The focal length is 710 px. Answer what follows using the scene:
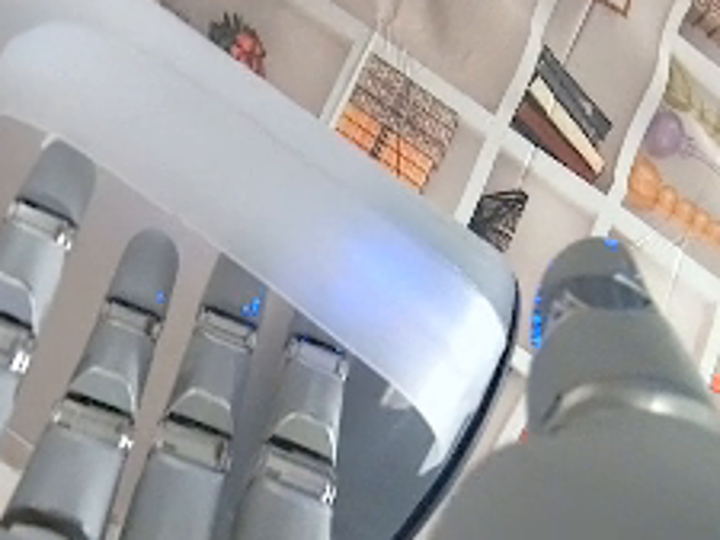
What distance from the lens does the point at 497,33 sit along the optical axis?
0.819 metres

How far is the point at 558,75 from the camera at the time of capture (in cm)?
83.4

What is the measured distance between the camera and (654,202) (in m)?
0.842

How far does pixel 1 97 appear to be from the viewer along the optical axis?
0.168 metres

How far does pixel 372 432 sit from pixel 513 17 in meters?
0.707

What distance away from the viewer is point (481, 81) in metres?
0.797

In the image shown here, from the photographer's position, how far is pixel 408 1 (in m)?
0.790

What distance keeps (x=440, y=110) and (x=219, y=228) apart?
24.73 inches

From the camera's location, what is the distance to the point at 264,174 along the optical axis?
0.172 m

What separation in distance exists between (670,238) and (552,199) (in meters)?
0.142

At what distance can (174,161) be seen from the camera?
0.167 meters

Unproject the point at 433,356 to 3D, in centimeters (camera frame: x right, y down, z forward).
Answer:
(1.6, 1.9, 17.2)

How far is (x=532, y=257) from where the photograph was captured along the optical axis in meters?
0.769

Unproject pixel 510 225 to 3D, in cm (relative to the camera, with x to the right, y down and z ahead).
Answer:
(14.1, -3.5, 76.8)

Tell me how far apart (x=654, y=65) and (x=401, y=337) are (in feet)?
2.627

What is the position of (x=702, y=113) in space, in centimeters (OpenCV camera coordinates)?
(35.6, -14.5, 89.5)
